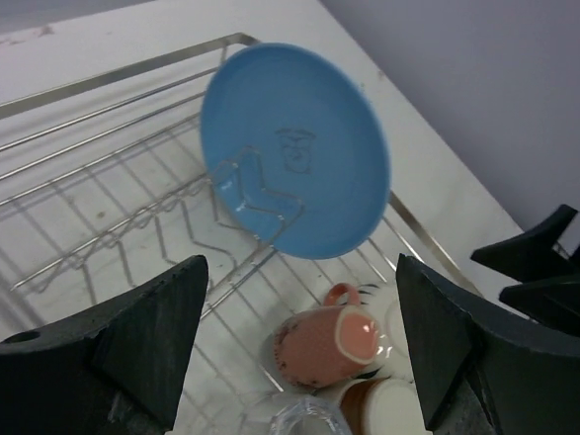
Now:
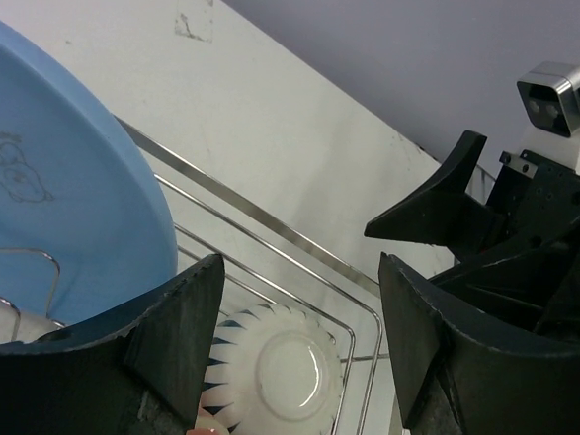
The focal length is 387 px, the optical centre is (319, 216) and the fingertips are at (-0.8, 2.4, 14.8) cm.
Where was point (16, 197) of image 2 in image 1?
[288, 168]
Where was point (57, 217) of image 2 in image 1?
[305, 183]
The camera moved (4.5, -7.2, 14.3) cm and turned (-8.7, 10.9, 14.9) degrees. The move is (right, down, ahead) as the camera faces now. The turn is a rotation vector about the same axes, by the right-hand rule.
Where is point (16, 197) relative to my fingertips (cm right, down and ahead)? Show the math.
In image 1: (288, 168)
Lens distortion: small
Without the rotation = (288, 168) rotated by (8.7, -10.9, -14.9) degrees = (190, 125)
Parallax in x = 190 - 16 = 174 px
Pixels from centre = 190 - 319 = -129 px
Depth = (focal length * move right - pixels from centre * move ahead) / parallax = (387 * 4.5 - (-129) * 14.3) / 174 = (1741.5 - (-1844.7)) / 174 = 3586.2 / 174 = 20.6 cm
Right of the camera ≈ -16.4 cm
Down from the camera ≈ -1.0 cm
From the fingertips = (right, down, depth) - fingertips = (-16.4, -1.0, 20.6) - (-0.8, 2.4, 14.8) = (-15.6, -3.4, 5.8) cm
Between the fingers? no
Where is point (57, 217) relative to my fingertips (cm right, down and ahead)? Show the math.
In image 1: (305, 183)
Lens distortion: small
Without the rotation = (305, 183) rotated by (8.7, -10.9, -14.9) degrees = (213, 136)
Parallax in x = 213 - 57 = 156 px
Pixels from centre = 213 - 319 = -106 px
Depth = (focal length * move right - pixels from centre * move ahead) / parallax = (387 * 4.5 - (-106) * 14.3) / 156 = (1741.5 - (-1515.8)) / 156 = 3257.3 / 156 = 20.9 cm
Right of the camera ≈ -14.3 cm
Down from the camera ≈ 0.1 cm
From the fingertips = (right, down, depth) - fingertips = (-14.3, 0.1, 20.9) - (-0.8, 2.4, 14.8) = (-13.5, -2.3, 6.1) cm
Between the fingers? no
